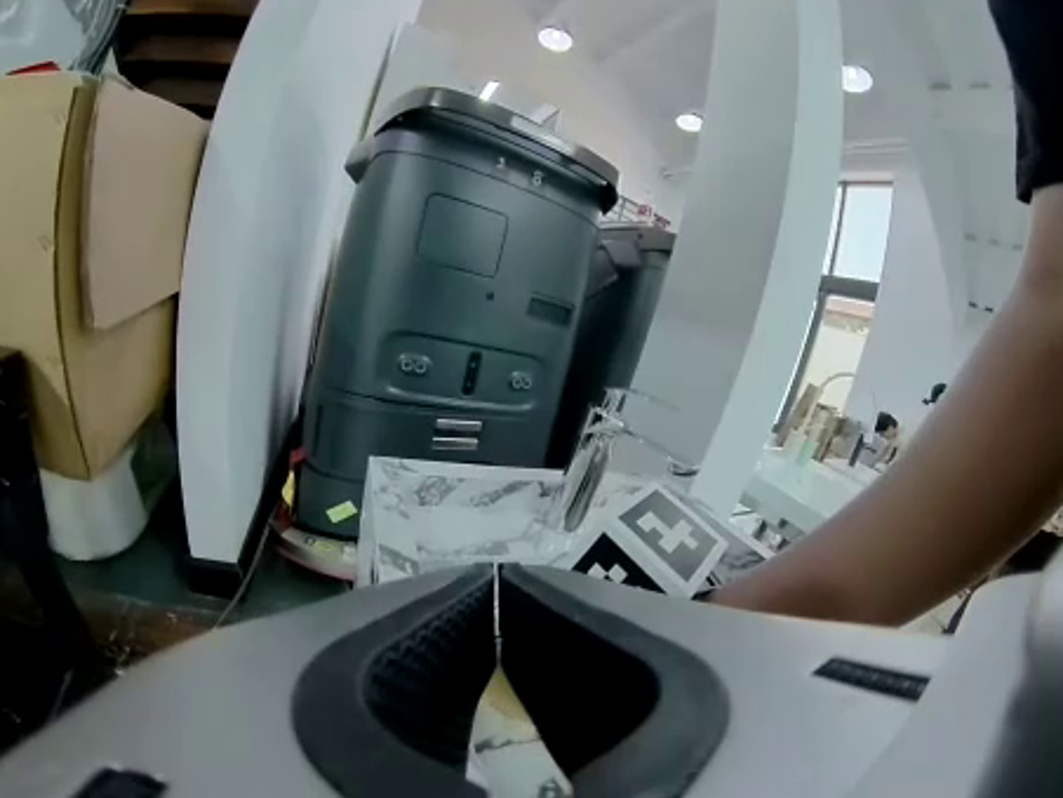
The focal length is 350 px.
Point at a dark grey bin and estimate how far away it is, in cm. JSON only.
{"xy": [462, 302], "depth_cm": 64.9}
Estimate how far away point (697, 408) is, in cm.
59.4
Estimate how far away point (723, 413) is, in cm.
54.3
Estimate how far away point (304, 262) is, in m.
0.887
